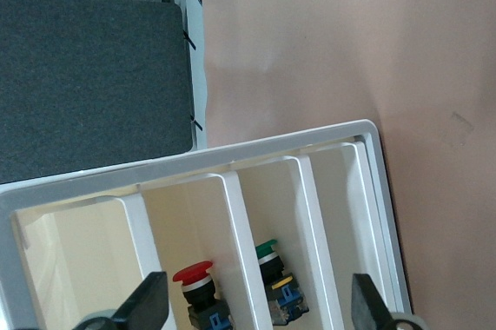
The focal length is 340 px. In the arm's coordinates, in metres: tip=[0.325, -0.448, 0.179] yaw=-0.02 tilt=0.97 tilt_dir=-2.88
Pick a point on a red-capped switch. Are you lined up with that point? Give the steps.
Red-capped switch: pixel (201, 297)
Spot straight below the gripper: (458, 199)
Gap right in the image: about -0.133 m
Gap up in the image: about -0.099 m
Image right, in the arm's axes = (cos(yaw), sin(yaw)) = (cos(-0.02), sin(-0.02)) = (1.000, -0.020)
Image up, in the arm's axes = (-sin(yaw), cos(yaw)) = (0.020, 1.000)
Move = gap right * image right + gap up * image up = -0.133 * (1.000, -0.020) + (-0.099) * (0.020, 1.000) = (-0.135, -0.096) m
Goal = tip + move = (0.325, -0.448) + (-0.135, -0.096) = (0.190, -0.544) m
Distance to move = sqrt((-0.135)^2 + (-0.096)^2) = 0.166 m
Lined up (within 0.02 m)? 0.166 >= 0.02, so no
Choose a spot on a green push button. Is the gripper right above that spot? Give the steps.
Green push button: pixel (282, 290)
Spot straight below the gripper: (458, 199)
Gap right in the image: about -0.099 m
Gap up in the image: about -0.101 m
Image right, in the arm's axes = (cos(yaw), sin(yaw)) = (cos(-0.02), sin(-0.02)) = (1.000, -0.020)
Image up, in the arm's axes = (-sin(yaw), cos(yaw)) = (0.020, 1.000)
Move = gap right * image right + gap up * image up = -0.099 * (1.000, -0.020) + (-0.101) * (0.020, 1.000) = (-0.101, -0.099) m
Goal = tip + move = (0.325, -0.448) + (-0.101, -0.099) = (0.224, -0.547) m
Distance to move = sqrt((-0.101)^2 + (-0.099)^2) = 0.141 m
Lined up (within 0.02 m)? 0.141 >= 0.02, so no
